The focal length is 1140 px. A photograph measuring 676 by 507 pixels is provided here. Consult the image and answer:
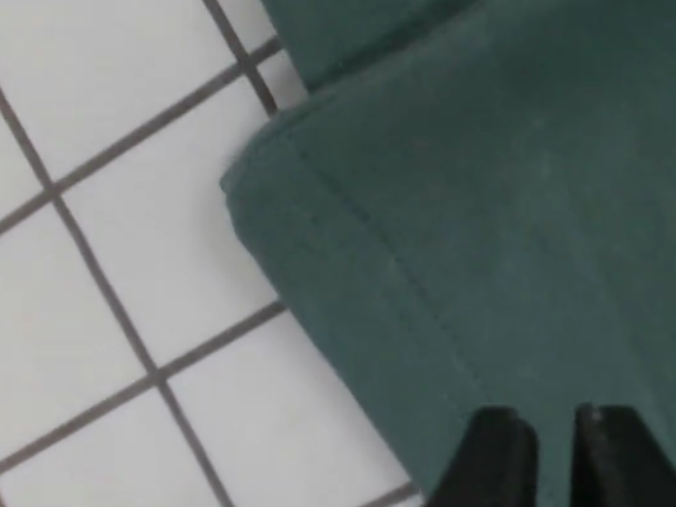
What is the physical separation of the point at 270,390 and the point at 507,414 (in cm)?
9.7

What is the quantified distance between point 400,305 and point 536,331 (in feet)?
0.077

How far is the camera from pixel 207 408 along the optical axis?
21.1 centimetres

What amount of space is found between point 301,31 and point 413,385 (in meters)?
0.060

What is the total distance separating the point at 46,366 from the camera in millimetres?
224

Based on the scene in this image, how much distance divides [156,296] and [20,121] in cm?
4.0

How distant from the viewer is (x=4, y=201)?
0.728 ft

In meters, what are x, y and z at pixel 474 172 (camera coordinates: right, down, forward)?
(0.021, -0.013, 0.177)

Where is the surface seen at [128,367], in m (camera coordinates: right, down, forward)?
(-0.037, 0.020, 0.217)

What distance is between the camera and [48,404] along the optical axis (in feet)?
0.740

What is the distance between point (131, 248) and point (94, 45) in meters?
0.036

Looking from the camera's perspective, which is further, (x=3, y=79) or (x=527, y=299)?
(x=3, y=79)

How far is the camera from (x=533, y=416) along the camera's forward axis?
18.2 cm

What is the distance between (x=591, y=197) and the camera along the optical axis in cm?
17.0

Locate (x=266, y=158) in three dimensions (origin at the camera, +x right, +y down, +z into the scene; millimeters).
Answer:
(-12, -16, 193)

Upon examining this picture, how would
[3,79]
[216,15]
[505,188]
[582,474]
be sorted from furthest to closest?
[3,79] > [216,15] > [505,188] > [582,474]

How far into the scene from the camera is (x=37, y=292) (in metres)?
0.222

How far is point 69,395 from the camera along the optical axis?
0.733 feet

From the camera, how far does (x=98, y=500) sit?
22.5 cm

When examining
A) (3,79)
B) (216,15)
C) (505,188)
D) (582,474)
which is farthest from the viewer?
(3,79)

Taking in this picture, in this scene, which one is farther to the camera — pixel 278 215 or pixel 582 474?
pixel 278 215

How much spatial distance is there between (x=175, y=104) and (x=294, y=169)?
26 millimetres

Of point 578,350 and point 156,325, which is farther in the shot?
point 156,325
